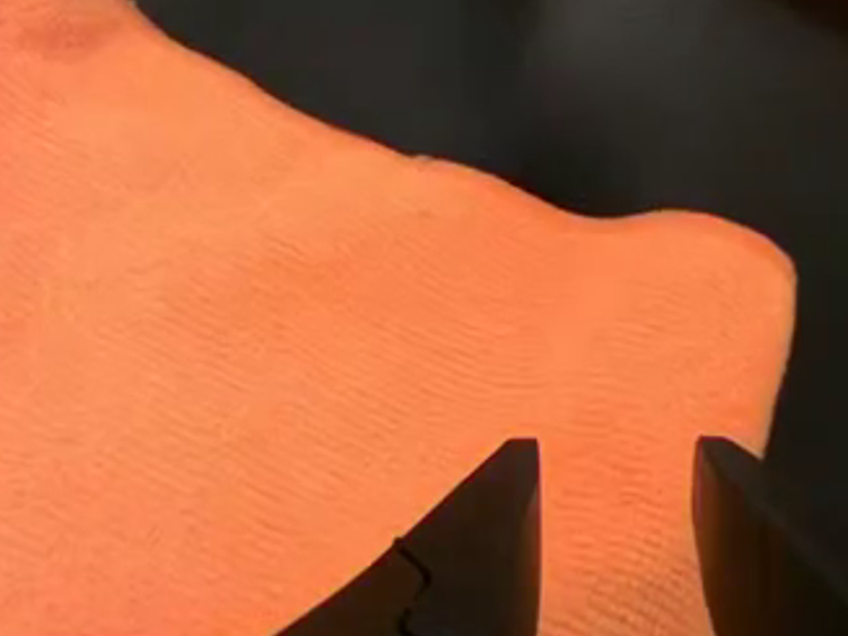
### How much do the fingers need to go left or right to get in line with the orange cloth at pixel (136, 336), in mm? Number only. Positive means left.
85

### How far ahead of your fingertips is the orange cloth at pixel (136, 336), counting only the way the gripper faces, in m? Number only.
0.047

